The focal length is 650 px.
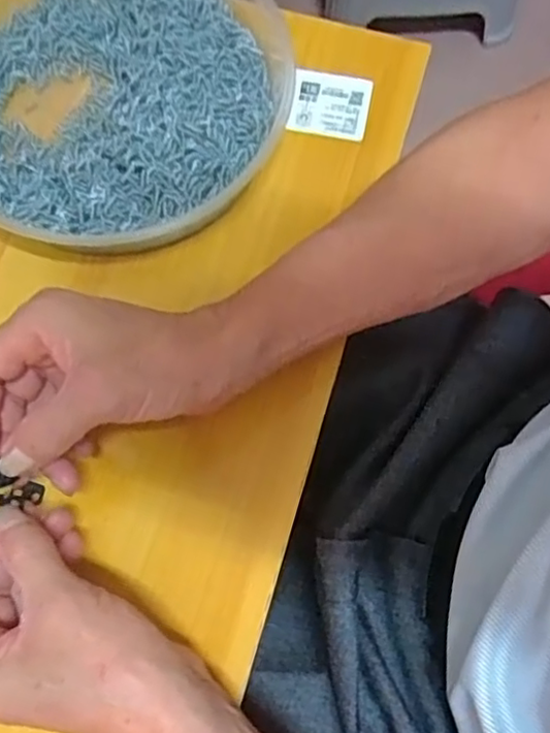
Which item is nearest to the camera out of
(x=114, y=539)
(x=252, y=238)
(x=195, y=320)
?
(x=195, y=320)

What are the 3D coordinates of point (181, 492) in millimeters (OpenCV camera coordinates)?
(-53, 72, 364)

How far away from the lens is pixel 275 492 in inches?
14.27

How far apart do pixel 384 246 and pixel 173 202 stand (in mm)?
143

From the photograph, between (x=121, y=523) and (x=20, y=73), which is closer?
(x=121, y=523)

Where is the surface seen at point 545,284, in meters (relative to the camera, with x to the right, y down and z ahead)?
(0.186, -0.054, 0.454)

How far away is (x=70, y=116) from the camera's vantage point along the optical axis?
1.504 ft

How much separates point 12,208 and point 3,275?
40mm

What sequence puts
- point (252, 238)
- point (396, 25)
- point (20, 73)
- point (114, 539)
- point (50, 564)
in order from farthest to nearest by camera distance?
1. point (396, 25)
2. point (20, 73)
3. point (252, 238)
4. point (114, 539)
5. point (50, 564)

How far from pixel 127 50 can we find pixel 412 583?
0.384 m

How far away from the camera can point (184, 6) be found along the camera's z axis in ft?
1.516

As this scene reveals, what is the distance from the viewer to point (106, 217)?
15.93 inches

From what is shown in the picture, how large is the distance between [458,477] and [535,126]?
19.5 cm

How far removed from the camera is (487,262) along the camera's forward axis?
0.369 m

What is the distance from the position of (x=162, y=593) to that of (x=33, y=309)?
158 mm

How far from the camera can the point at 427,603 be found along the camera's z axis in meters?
0.364

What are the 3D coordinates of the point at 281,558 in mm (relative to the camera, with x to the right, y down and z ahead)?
(3, 106, 347)

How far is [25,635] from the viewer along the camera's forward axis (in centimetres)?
26.5

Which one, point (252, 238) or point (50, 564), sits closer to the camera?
point (50, 564)

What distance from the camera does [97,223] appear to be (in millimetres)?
401

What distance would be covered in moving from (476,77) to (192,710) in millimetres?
1119

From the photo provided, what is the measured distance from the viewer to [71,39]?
1.535 feet

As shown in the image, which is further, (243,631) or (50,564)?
(243,631)
